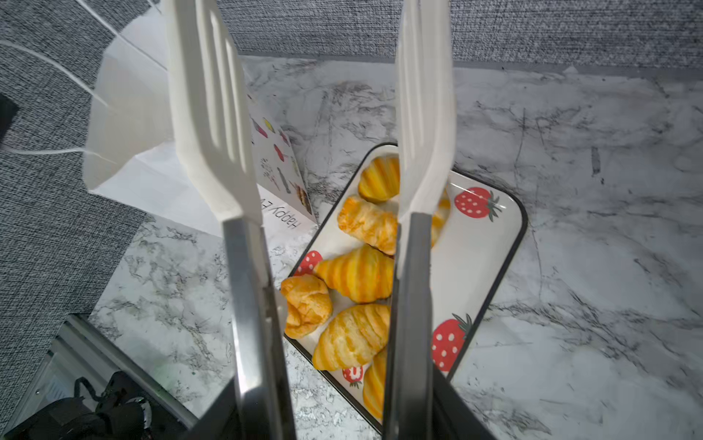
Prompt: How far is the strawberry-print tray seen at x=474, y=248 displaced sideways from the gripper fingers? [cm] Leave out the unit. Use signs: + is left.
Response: -18.9

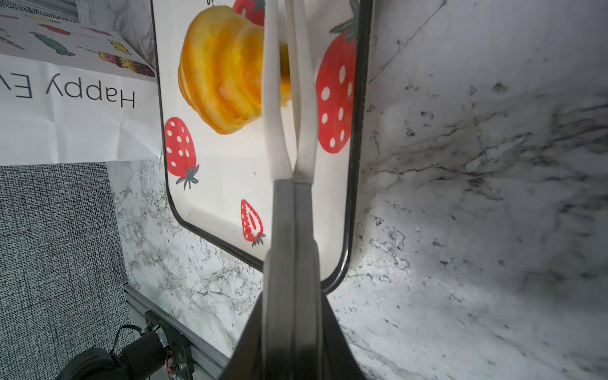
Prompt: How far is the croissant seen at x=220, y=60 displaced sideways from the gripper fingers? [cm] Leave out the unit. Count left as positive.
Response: 5.1

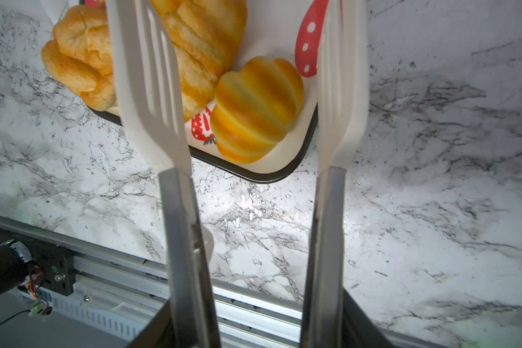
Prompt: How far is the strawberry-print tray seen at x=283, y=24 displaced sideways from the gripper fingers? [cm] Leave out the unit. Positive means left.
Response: -1.1

